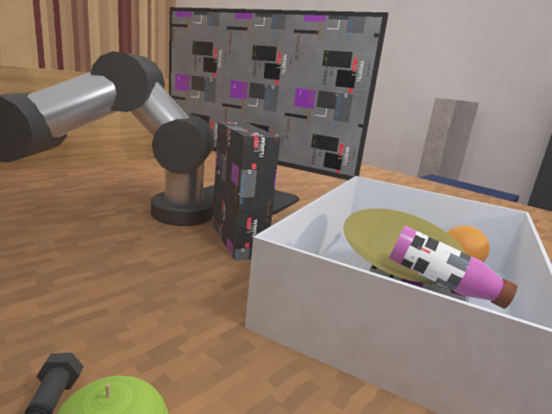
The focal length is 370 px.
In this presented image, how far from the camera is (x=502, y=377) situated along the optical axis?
32.3cm

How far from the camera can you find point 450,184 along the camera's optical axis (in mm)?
2293

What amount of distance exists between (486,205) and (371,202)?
0.660ft

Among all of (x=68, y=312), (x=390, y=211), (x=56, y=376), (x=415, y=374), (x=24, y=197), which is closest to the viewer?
(x=56, y=376)

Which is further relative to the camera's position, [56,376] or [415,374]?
[415,374]

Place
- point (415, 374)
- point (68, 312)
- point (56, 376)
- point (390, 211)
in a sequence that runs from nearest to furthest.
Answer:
point (56, 376) → point (415, 374) → point (68, 312) → point (390, 211)

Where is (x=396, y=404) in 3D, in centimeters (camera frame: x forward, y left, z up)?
(36.4, -11.7, -19.2)

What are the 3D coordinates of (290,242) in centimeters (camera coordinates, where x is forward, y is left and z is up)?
(50.4, -1.9, -4.8)

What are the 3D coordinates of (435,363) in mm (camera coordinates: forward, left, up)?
(349, -149, -146)

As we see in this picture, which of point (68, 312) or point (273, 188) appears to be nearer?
point (68, 312)

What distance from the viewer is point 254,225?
23.67 inches

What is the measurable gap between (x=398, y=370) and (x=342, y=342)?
0.059 metres

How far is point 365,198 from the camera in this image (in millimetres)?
751

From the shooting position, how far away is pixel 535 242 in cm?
50.8

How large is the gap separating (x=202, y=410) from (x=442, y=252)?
0.298 m

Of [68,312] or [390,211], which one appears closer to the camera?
[68,312]

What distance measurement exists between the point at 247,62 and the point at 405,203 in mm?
467

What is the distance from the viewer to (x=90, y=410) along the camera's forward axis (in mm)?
240

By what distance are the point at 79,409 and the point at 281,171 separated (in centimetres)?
105.0

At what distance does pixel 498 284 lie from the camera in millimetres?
403

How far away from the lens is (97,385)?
0.260 m

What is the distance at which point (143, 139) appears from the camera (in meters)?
1.181

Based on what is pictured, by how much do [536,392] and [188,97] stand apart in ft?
2.899
